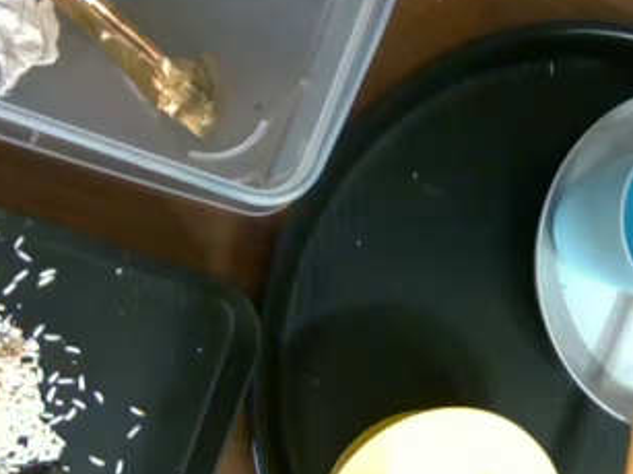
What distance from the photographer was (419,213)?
340mm

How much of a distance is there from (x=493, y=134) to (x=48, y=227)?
21.9 cm

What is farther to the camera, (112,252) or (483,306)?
(483,306)

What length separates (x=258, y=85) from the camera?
32.5 centimetres

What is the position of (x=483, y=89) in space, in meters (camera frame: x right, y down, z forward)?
(0.088, -0.077, 0.345)

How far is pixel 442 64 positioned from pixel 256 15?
0.302 ft

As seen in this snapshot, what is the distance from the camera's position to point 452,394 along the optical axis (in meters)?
0.340

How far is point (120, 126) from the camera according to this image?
1.034 ft

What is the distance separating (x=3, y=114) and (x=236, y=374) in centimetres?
15.0

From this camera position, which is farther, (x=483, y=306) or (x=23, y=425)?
(x=483, y=306)

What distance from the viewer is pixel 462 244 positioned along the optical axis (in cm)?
34.3

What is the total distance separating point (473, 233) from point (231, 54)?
0.148 m

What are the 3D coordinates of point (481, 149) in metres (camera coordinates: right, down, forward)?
(0.087, -0.046, 0.345)

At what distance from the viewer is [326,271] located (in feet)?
1.089

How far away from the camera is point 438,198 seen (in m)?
0.341

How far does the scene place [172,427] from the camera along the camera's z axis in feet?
1.050

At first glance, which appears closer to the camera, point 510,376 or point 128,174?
point 128,174

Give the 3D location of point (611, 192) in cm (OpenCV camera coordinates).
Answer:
(12.7, -1.9, 27.5)

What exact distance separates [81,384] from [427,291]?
16.9 cm

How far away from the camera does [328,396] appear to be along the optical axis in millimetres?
331

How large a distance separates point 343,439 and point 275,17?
20.8 centimetres
